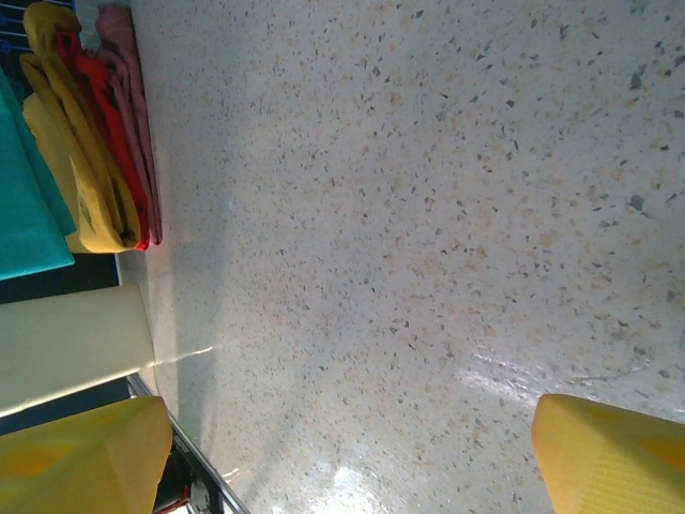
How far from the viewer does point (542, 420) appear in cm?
9.0

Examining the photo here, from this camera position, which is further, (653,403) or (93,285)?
(93,285)

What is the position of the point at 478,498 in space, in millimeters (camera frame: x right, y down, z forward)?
(55, 97, 171)

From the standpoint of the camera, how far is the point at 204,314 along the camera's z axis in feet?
1.27

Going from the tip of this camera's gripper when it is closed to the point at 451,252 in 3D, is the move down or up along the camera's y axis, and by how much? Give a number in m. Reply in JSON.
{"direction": "up", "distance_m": 0.038}

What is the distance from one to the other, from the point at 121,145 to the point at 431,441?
1.300 feet

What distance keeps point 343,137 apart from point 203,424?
37.4 centimetres

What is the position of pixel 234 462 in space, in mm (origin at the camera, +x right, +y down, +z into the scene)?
(-103, 189, 392)

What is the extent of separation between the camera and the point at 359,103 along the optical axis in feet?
0.61

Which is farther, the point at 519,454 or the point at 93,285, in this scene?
the point at 93,285

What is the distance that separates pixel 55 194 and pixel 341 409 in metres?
0.36

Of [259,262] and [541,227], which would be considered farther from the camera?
[259,262]

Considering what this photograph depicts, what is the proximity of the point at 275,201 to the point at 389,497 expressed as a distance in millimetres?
177

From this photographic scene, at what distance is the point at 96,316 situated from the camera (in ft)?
1.74

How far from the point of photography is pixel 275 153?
0.812 feet

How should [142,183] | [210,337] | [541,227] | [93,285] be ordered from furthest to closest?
[93,285] > [142,183] > [210,337] > [541,227]

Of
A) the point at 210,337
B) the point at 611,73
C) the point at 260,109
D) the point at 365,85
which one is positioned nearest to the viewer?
the point at 611,73

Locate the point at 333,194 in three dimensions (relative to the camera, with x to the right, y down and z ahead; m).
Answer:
(-0.005, -0.034, 0.211)

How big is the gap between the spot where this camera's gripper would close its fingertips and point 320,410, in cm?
17.4

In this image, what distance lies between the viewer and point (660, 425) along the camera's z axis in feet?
0.24

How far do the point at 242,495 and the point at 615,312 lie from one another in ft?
1.25

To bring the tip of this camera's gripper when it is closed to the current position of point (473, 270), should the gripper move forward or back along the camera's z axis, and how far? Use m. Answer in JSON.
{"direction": "forward", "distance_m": 0.062}

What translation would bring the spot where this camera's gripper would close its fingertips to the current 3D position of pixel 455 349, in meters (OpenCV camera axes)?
(0.043, 0.001, 0.075)

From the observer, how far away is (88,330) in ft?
1.72

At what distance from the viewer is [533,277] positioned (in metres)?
0.14

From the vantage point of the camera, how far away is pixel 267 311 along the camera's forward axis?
29.0cm

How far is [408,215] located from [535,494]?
0.11m
